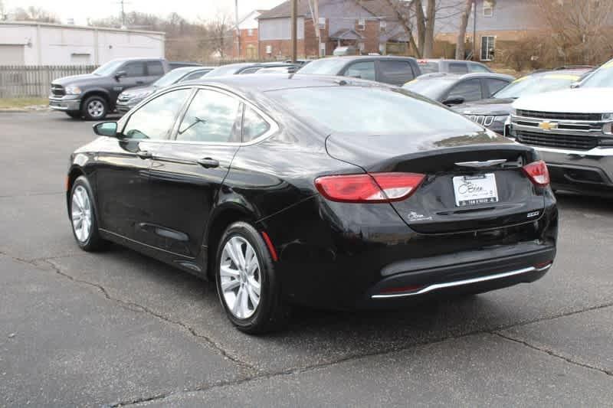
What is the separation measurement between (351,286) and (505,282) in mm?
1001

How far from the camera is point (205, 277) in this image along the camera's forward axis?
5.04 m

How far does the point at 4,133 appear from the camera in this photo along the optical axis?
1855 cm

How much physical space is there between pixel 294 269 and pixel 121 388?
1.11 m

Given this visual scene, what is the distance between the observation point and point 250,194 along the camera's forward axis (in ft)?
14.7

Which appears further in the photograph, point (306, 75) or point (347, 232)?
point (306, 75)

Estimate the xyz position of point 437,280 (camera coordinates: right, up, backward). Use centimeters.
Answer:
(71, -42, -407)

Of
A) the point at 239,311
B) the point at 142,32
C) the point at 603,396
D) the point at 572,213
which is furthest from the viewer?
the point at 142,32

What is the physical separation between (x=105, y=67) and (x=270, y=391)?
72.2 feet

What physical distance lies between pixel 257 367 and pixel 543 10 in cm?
3988

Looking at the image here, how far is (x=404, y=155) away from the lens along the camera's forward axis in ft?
13.5

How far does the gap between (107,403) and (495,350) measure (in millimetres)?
2203

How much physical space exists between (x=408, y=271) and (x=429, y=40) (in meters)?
36.4

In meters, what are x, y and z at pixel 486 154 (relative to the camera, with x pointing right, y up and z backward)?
(1.04, 0.29, -4.31)

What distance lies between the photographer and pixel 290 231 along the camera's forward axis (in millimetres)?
4195

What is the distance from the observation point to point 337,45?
7756 cm

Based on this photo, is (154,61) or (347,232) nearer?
(347,232)

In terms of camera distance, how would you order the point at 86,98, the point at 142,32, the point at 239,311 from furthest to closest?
the point at 142,32 > the point at 86,98 > the point at 239,311

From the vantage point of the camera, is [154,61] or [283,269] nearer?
[283,269]

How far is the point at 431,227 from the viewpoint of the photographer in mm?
4055

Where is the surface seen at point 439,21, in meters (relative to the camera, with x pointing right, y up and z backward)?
(12.22, 16.77, -68.75)

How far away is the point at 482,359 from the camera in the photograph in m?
4.23

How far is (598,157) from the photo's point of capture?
820 centimetres
